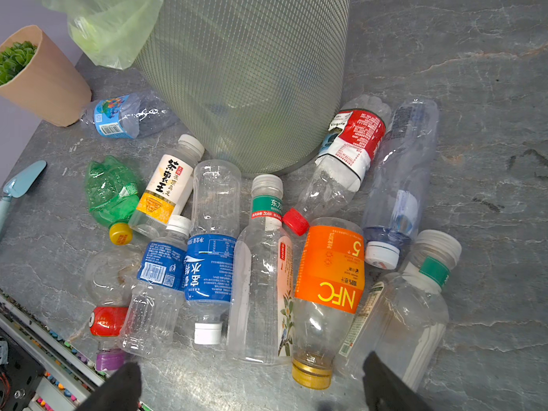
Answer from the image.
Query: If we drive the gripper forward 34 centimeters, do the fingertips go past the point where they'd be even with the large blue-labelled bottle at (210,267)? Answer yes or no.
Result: yes
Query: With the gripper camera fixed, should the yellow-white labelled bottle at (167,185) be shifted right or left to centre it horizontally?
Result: right
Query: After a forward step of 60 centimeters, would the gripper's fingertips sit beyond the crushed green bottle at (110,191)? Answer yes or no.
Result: yes
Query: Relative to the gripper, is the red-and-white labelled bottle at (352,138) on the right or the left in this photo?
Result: right
